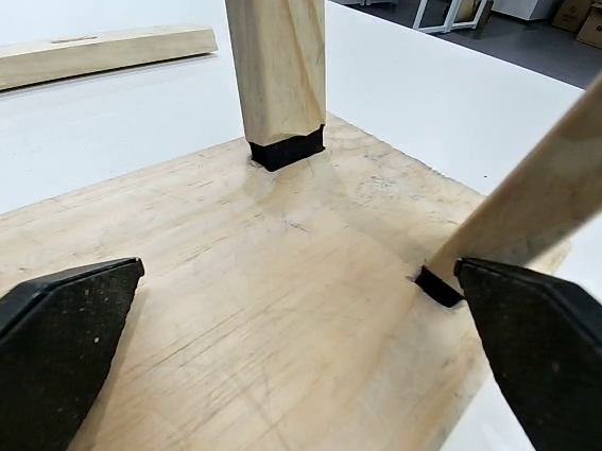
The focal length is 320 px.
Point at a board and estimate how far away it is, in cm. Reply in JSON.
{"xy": [2, 68], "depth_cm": 21.9}
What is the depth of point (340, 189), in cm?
15.1
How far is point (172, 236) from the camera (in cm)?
12.3
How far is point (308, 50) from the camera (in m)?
0.14
